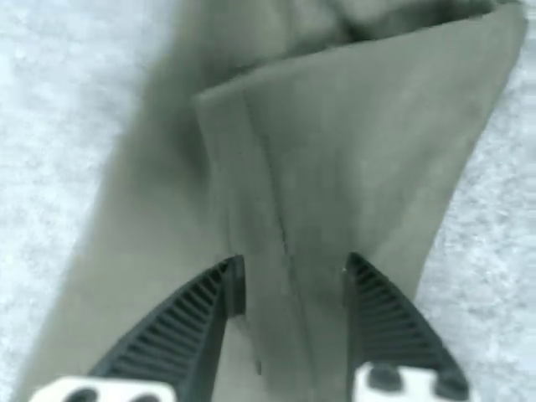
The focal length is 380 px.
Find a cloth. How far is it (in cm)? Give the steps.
Position in the image: (177, 208)
Edges: (126, 137), (421, 265)
Span in pixels = √((421 − 126)² + (265 − 137)²) = 322 px
Actual span ≈ 13.3 cm
Depth = focal length × actual span / span in pixels = 380 × 13.3 / 322 = 15.7 cm
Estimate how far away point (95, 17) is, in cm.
15.9
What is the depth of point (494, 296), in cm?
14.9
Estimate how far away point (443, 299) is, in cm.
15.2
